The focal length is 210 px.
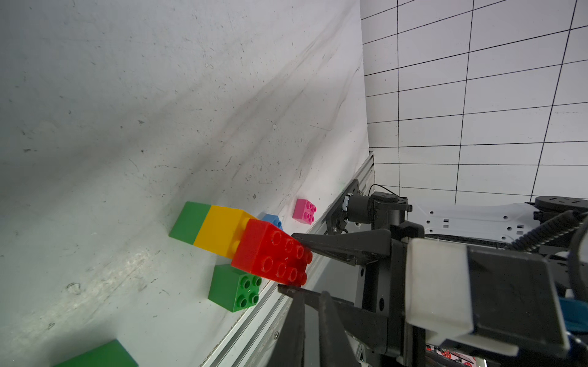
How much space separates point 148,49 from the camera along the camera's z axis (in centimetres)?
15.8

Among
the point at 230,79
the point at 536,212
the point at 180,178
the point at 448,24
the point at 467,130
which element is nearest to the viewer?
the point at 180,178

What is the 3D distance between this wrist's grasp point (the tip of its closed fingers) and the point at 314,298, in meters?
0.063

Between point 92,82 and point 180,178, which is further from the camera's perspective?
point 180,178

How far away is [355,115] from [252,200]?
43.0cm

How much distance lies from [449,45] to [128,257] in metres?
0.710

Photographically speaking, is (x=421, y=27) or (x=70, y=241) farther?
(x=421, y=27)

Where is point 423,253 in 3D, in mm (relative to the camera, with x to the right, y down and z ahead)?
(52, 28, 90)

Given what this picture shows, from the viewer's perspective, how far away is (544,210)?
1.117 ft

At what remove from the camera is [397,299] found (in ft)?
0.478

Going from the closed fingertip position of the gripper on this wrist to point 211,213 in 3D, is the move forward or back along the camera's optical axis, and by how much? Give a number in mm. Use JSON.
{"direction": "forward", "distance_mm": 67}

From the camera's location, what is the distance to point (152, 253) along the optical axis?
16.8 cm

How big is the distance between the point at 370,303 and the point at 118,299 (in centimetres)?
19.8

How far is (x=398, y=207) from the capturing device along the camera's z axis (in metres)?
0.422

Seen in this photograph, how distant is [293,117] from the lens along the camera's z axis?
0.328 m

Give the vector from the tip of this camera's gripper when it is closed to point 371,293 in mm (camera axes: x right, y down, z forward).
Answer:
(60, 41, 91)

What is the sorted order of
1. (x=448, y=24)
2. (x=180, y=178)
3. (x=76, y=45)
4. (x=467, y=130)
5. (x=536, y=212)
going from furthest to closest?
1. (x=467, y=130)
2. (x=448, y=24)
3. (x=536, y=212)
4. (x=180, y=178)
5. (x=76, y=45)

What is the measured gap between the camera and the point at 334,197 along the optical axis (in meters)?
0.486

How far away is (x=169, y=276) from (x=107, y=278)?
0.140 ft

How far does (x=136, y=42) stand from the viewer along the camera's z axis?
0.497ft

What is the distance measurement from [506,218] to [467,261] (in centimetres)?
39.2

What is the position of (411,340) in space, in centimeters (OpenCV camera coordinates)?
(7.1, 9.7, 13.8)

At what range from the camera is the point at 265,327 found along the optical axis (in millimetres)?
76

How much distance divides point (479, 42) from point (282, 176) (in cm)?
55.8

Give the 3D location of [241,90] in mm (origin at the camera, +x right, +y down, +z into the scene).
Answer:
(-71, -102, 236)

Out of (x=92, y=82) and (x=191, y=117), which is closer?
(x=92, y=82)

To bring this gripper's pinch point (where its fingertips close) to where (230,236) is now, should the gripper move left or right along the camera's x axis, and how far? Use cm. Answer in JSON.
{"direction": "left", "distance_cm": 5.1}
